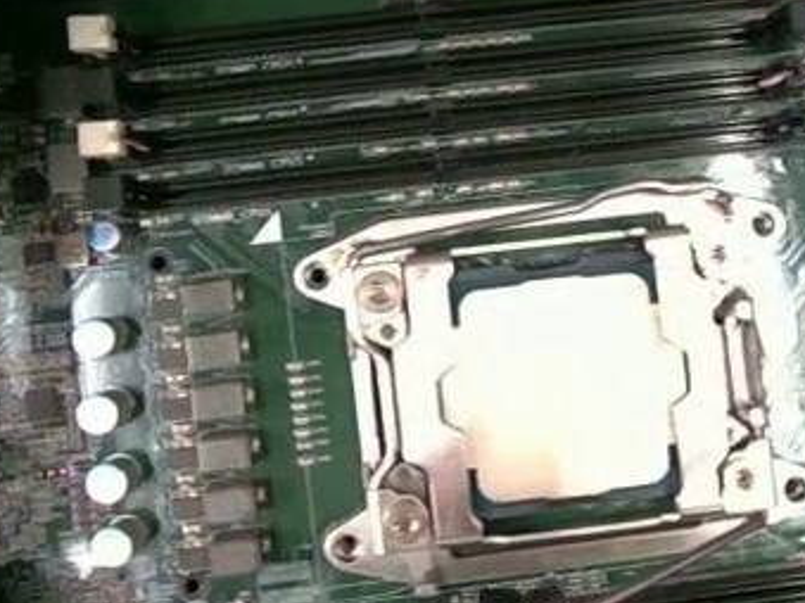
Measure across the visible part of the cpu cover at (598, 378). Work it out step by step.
True span ≈ 8.4 cm
Edge pixels: (356, 409), (766, 358)
Apparent span = √((766 − 356)² + (409 − 358)²) = 413 px
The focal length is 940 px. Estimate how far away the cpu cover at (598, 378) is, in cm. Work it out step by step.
Depth = focal length × true span ÷ apparent span = 940 × 8.4 ÷ 413 = 19.1 cm
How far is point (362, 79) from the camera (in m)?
0.194
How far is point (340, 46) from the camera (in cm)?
19.4
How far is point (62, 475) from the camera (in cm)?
18.9
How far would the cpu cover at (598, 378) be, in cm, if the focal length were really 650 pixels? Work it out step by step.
Depth = focal length × true span ÷ apparent span = 650 × 8.4 ÷ 413 = 13.2 cm
